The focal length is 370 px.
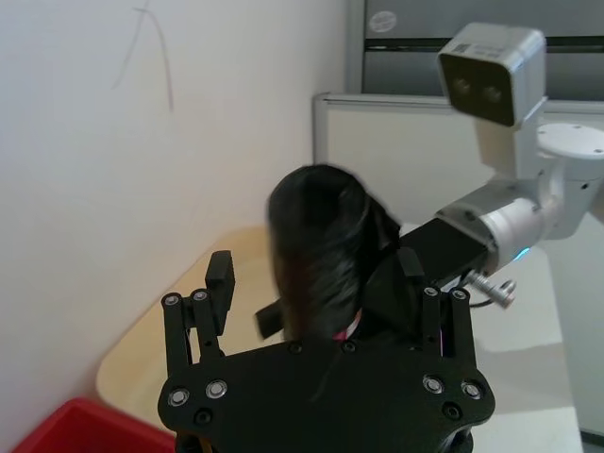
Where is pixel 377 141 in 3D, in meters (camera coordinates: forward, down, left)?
(0.837, -0.195, -0.171)

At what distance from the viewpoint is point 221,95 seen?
538mm

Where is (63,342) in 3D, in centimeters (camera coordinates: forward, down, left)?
(38.6, 12.1, 24.9)

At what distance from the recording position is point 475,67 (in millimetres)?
160

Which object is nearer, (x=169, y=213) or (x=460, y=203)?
(x=460, y=203)

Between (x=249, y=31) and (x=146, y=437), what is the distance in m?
0.55

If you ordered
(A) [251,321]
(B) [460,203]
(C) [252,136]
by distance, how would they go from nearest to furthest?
1. (B) [460,203]
2. (A) [251,321]
3. (C) [252,136]

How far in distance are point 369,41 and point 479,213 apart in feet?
3.06

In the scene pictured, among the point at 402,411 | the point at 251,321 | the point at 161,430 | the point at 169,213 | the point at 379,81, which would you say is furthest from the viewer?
the point at 379,81

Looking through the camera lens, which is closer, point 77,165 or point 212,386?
point 212,386

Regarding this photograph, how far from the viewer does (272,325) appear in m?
0.23

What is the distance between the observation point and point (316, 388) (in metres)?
0.11

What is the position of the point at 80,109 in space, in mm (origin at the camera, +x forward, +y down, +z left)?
(345, -111, 207)

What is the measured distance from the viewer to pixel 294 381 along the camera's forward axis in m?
0.11

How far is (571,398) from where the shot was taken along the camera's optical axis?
19.01 inches

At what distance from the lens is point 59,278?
0.37 metres

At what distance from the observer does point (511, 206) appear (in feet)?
0.76

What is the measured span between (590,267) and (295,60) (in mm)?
793

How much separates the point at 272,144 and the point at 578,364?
0.95 meters

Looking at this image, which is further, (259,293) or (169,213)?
(259,293)

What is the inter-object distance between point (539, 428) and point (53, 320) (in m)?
0.56

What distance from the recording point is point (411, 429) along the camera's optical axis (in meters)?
0.10

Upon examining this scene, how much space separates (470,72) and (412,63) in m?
0.95
